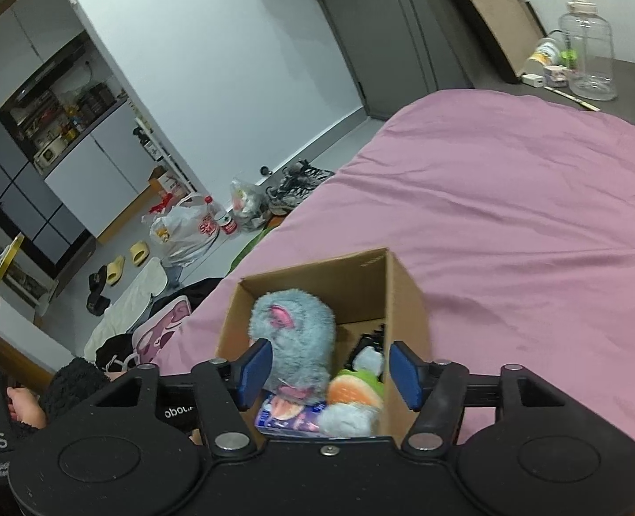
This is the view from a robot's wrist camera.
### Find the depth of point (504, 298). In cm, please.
25.3 cm.

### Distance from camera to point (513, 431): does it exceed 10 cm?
Nope.

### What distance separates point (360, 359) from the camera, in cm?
25.3 cm.

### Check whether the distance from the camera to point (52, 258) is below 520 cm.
Yep.

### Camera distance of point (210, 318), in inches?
16.2 in.

